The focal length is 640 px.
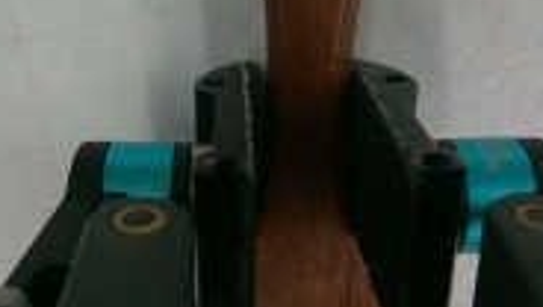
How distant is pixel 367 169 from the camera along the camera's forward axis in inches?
3.15

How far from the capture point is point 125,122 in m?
0.107

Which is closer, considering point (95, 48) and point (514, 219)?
point (514, 219)

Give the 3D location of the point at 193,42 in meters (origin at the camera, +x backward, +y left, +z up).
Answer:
(-0.102, 0.013, 0.018)

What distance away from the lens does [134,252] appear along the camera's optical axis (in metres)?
0.063

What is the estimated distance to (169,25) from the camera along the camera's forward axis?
0.330 ft

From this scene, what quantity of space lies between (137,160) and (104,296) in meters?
0.022

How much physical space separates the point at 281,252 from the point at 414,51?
0.040m

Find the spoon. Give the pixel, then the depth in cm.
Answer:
[317, 36], 7.8 cm

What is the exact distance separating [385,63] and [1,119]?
0.065 metres

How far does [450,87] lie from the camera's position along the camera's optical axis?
0.349 ft

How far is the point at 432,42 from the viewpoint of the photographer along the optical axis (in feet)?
0.338

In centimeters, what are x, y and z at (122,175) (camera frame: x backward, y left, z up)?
(-7.5, 1.8, -0.3)

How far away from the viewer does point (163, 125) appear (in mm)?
107

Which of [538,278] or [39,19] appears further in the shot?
[39,19]

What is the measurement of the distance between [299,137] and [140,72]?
1.30 inches

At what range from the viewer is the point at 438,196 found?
67mm
